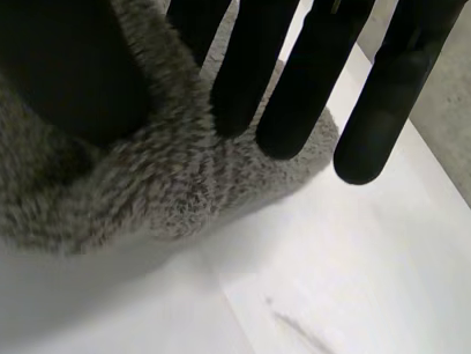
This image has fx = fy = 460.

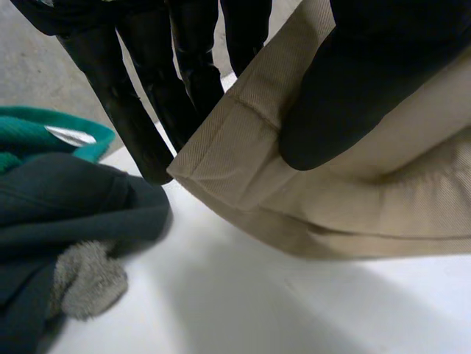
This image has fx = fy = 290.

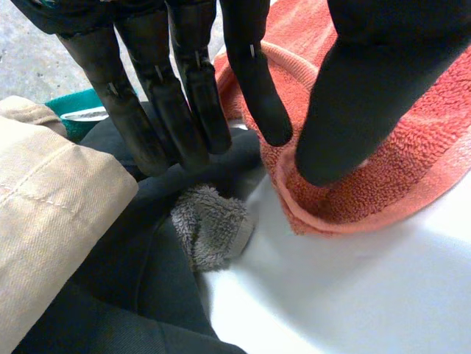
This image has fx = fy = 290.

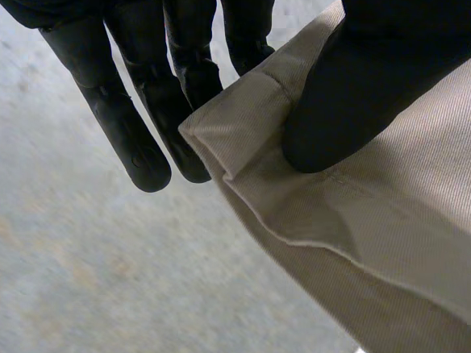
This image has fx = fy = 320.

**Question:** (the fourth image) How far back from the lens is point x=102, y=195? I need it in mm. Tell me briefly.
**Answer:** Point x=102, y=195 sits about 555 mm away.

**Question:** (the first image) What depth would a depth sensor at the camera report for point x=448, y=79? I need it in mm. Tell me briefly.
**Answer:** 622 mm, roughly.

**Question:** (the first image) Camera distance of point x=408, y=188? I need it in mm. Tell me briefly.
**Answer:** Its depth is about 431 mm.

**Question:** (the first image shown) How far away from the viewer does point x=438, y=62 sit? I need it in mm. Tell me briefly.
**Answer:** Depth: 627 mm.

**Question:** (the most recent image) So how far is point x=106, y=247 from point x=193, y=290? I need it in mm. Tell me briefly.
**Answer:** I'd say 166 mm.

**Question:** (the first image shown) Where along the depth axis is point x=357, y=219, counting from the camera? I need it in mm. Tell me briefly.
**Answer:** Looks like 299 mm.

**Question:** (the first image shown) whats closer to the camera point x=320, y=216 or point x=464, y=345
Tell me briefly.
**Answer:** Point x=320, y=216 is closer to the camera.

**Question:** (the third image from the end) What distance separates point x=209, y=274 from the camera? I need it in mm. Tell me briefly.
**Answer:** Close to 184 mm.

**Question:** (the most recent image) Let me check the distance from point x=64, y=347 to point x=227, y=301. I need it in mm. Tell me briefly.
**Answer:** I'd say 269 mm.

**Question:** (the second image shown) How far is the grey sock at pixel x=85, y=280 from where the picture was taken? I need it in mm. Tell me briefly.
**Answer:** 194 mm or so.

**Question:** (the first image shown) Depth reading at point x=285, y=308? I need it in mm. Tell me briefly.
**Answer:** Point x=285, y=308 sits about 198 mm away.

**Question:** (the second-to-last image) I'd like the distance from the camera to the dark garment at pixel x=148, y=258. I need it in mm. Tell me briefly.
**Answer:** Close to 156 mm.

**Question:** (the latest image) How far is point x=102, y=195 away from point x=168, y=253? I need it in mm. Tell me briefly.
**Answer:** That's roughly 154 mm.

